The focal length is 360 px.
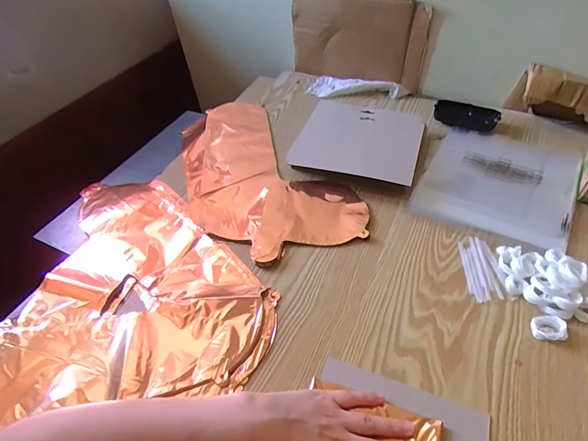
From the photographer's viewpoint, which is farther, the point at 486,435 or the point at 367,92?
the point at 367,92

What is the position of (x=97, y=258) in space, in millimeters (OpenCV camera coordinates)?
(-294, 56, 541)

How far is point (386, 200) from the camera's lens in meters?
0.56

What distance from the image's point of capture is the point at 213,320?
425mm

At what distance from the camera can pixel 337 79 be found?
82.1 centimetres

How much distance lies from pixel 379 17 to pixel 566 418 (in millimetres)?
705

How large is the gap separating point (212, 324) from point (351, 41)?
65.6cm

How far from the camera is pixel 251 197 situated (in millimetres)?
575

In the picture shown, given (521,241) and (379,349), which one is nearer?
(379,349)

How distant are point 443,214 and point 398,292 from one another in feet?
0.51

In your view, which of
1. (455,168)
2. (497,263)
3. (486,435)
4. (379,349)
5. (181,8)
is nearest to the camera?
(486,435)

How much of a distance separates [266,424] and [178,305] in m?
0.19

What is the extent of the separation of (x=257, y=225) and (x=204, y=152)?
218 millimetres

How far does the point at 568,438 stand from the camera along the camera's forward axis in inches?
13.01

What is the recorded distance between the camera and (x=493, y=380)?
0.37m

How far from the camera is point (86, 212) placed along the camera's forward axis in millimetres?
574

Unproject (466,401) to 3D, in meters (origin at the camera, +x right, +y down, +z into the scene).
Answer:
(0.172, 0.180, 0.359)

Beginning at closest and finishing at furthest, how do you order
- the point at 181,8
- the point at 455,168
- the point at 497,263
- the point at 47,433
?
1. the point at 47,433
2. the point at 497,263
3. the point at 455,168
4. the point at 181,8

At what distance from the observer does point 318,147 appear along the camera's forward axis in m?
0.61

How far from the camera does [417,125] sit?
24.63 inches

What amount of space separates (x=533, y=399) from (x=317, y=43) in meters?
0.75

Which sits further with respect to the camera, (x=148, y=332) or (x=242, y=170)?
(x=242, y=170)

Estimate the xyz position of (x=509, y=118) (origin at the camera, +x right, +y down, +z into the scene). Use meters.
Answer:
(0.405, -0.192, 0.679)
